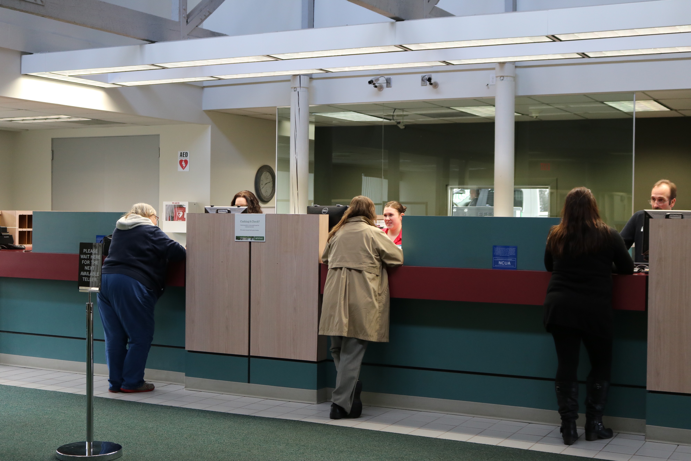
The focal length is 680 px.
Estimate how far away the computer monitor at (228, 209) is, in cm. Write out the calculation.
Edge pixels: (204, 209), (247, 210)
True size ~ 36.0 cm
Apparent size = sqrt((247 - 204)**2 + (210 - 209)**2) = 43 px
Depth = focal length * true size / apparent size = 680 * 36.0 / 43 = 569.3 cm
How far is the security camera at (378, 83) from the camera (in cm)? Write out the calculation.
Edge pixels: (368, 83), (391, 83)
True size ~ 29.0 cm
Apparent size = 391 - 368 = 23 px
Depth = focal length * true size / apparent size = 680 * 29.0 / 23 = 857.4 cm
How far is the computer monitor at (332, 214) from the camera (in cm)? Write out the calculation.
Edge pixels: (307, 207), (347, 207)
True size ~ 31.8 cm
Apparent size = 347 - 307 = 40 px
Depth = focal length * true size / apparent size = 680 * 31.8 / 40 = 540.6 cm
